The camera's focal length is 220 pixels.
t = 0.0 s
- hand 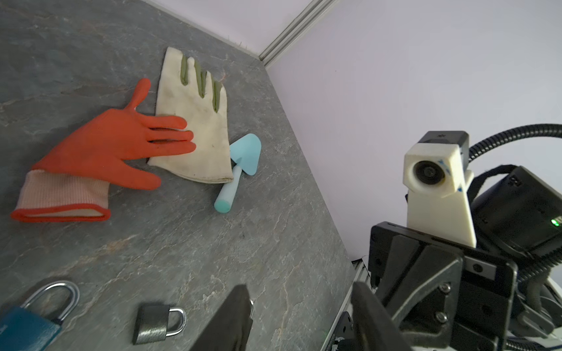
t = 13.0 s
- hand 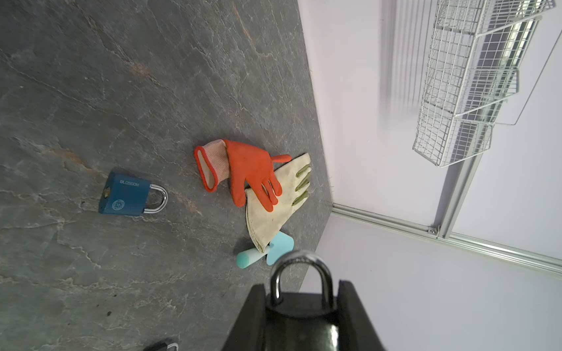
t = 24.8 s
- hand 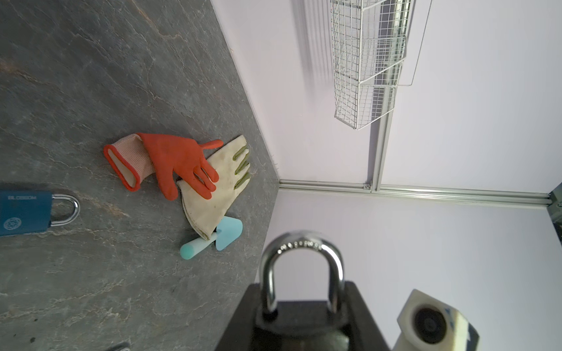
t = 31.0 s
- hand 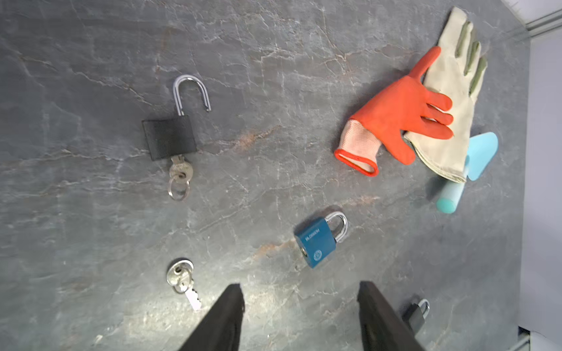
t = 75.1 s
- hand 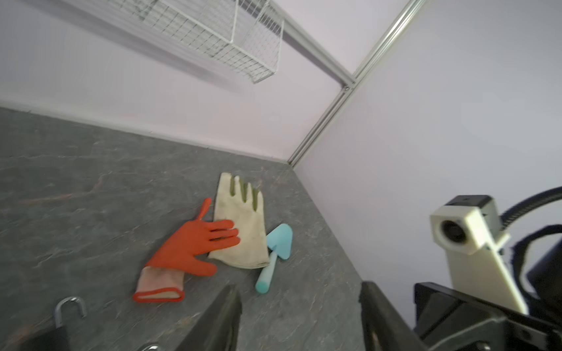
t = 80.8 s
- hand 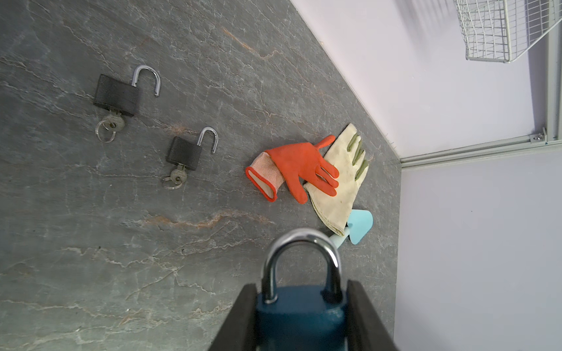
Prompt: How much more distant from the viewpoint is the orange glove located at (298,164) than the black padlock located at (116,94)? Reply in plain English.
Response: That's about 13.7cm.

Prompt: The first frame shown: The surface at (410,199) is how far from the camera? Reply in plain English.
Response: That's 17.9cm.

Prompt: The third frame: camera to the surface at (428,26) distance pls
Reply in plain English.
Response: It's 41.9cm away.

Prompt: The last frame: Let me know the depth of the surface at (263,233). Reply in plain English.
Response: Approximately 33.8cm.

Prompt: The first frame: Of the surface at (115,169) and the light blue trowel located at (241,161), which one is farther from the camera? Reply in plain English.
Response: Looks like the light blue trowel located at (241,161).

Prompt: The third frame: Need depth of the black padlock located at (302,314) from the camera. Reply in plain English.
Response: Approximately 7.7cm.

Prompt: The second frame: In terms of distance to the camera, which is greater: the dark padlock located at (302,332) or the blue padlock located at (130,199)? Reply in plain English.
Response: I'd go with the blue padlock.

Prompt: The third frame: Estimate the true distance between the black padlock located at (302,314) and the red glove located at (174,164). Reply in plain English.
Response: Approximately 34.1cm.

